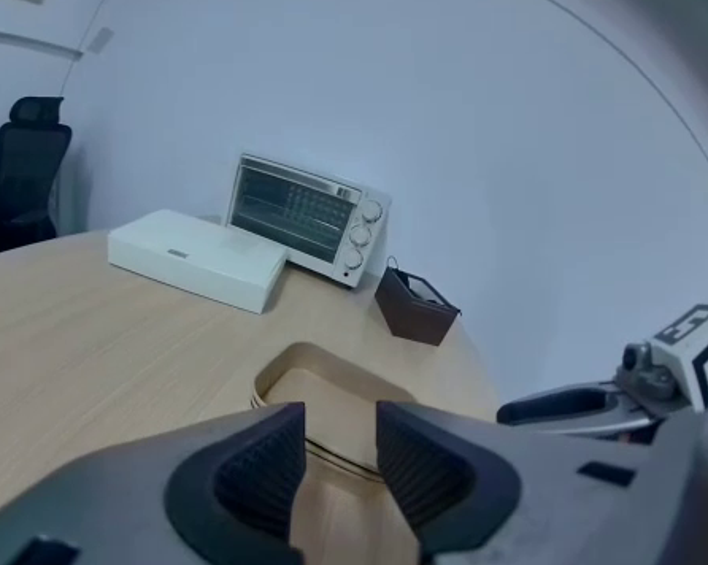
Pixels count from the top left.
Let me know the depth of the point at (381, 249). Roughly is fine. 86 cm
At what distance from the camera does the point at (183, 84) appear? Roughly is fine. 72 cm
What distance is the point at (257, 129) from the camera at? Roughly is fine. 77 cm
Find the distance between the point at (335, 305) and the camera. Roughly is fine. 54 cm
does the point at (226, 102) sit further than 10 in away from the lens yes
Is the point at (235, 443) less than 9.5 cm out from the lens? yes
